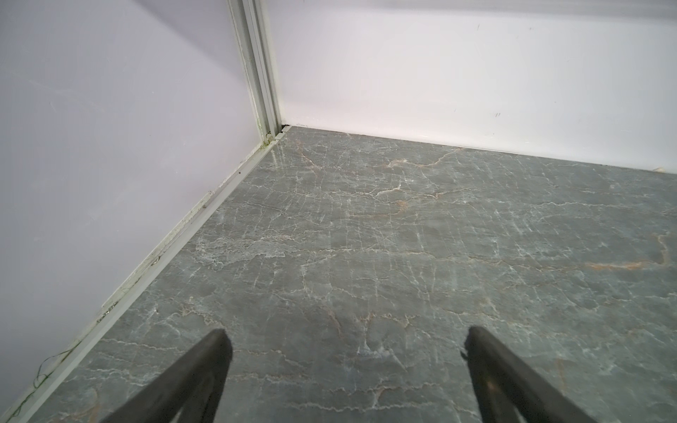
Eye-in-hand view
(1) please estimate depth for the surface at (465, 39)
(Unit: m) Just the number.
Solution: 0.333
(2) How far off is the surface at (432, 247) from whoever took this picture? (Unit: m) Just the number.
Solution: 0.249
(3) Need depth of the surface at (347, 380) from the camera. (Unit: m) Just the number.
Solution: 0.169
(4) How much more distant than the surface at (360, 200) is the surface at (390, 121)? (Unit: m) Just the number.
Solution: 0.121
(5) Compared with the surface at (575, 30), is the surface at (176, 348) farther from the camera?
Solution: no
